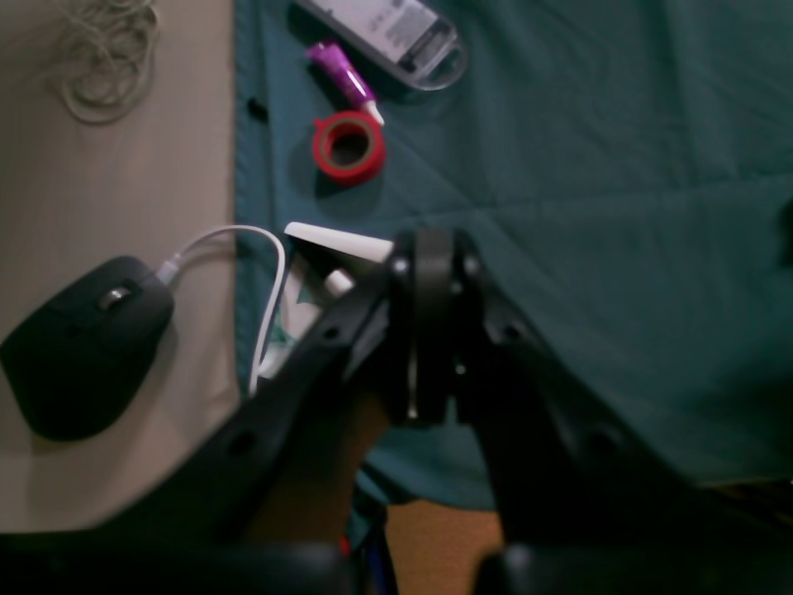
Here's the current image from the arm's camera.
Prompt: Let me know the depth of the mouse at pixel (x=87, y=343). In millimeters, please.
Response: 270 millimeters

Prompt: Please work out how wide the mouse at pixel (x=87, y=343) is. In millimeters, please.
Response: 77 millimeters

